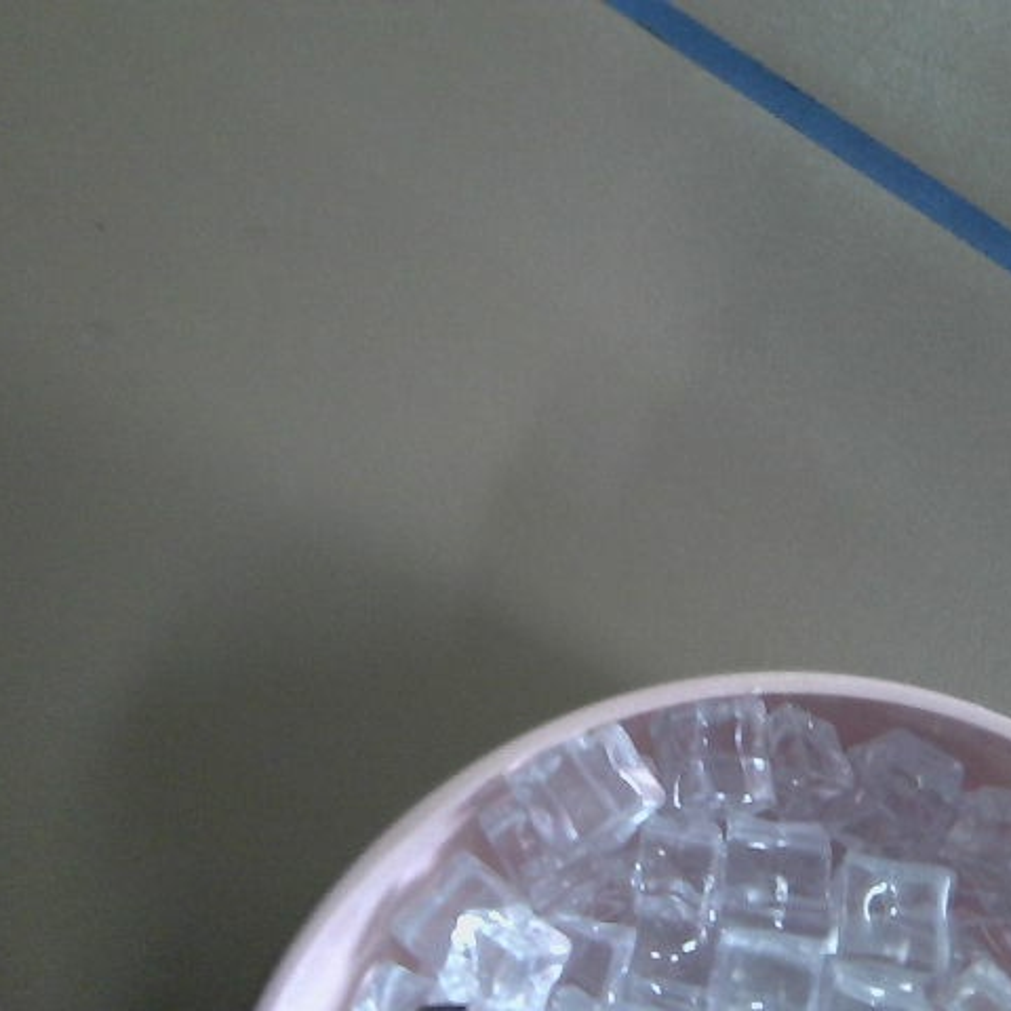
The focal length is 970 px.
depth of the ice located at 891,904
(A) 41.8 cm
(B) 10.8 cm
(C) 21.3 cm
C
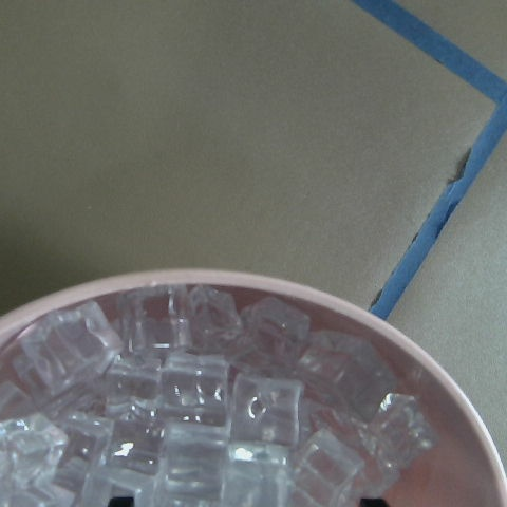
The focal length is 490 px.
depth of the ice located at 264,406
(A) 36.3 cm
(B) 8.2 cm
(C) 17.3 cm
C
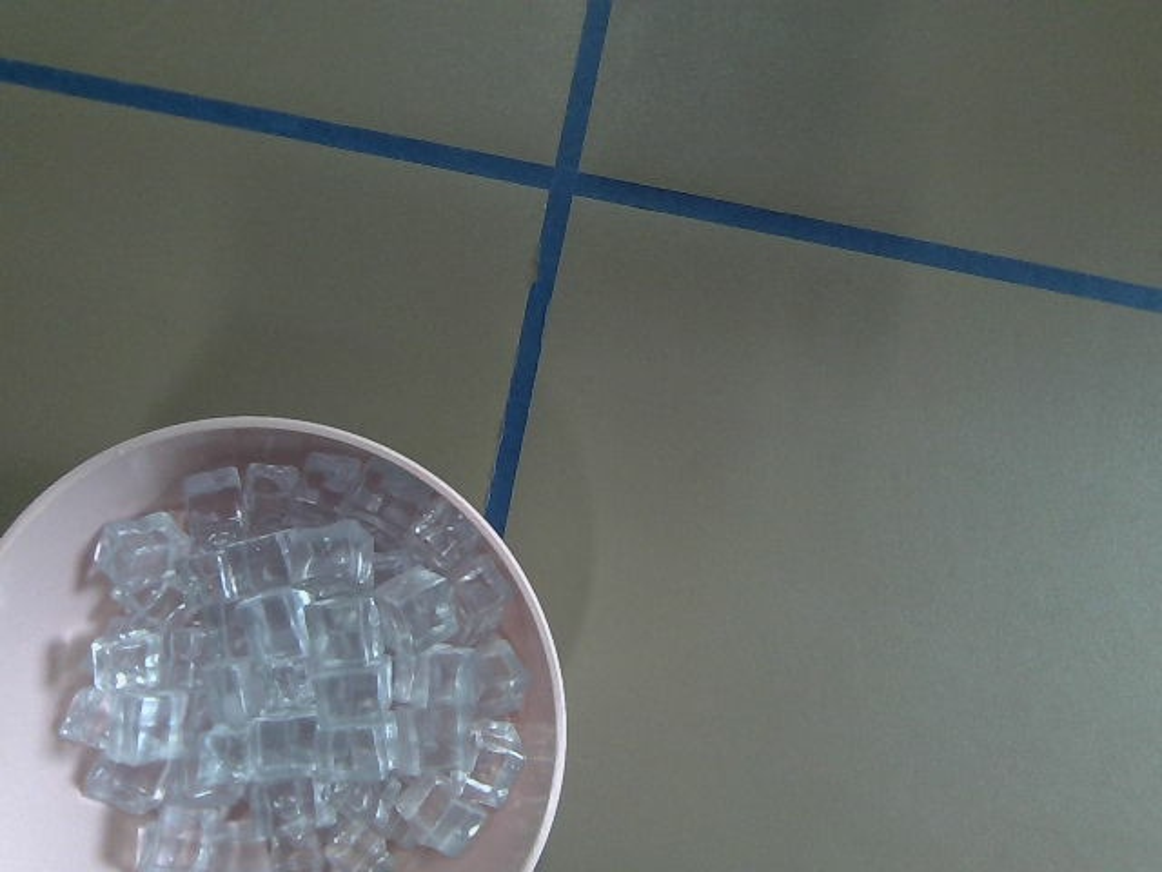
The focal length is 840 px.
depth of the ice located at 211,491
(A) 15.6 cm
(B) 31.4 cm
B
